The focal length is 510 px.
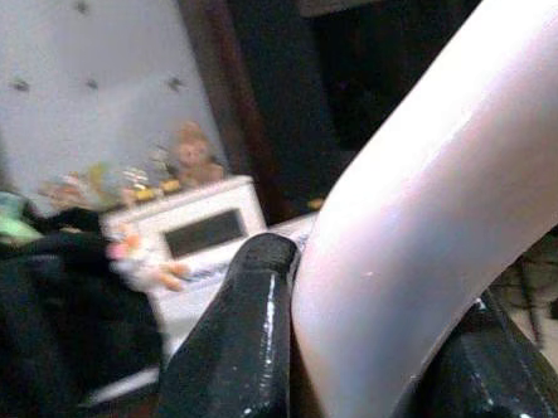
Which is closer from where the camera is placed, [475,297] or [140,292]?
[475,297]

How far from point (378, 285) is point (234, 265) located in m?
0.021

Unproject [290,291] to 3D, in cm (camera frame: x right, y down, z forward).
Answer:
(0.2, 1.1, 6.9)

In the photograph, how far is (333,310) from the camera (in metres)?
0.064

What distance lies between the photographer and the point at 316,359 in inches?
2.58

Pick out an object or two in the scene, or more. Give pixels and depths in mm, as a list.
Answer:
- broom handle (501, 161): 57 mm

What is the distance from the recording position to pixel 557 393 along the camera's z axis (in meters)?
0.054

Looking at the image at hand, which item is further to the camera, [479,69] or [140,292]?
[140,292]

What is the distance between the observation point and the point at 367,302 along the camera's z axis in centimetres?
6.2

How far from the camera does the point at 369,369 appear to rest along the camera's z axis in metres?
0.063

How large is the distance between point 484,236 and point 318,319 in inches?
0.90

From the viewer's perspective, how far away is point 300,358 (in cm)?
6.7

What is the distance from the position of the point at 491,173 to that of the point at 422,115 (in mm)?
11

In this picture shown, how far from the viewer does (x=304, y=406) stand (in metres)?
0.068

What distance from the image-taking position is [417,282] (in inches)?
2.37

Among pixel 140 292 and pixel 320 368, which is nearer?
pixel 320 368

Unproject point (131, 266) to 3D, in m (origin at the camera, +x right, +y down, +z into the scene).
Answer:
(-0.228, 0.089, 0.800)
